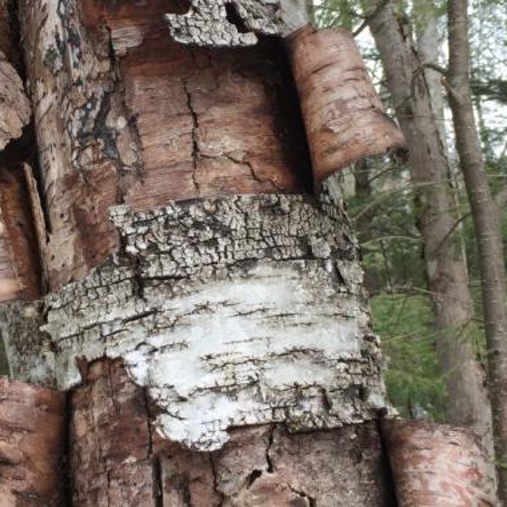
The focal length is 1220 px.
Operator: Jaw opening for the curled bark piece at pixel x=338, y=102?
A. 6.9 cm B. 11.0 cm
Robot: A.
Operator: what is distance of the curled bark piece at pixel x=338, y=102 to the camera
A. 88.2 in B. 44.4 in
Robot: B.
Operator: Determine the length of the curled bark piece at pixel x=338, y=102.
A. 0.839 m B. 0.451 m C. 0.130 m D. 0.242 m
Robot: C.
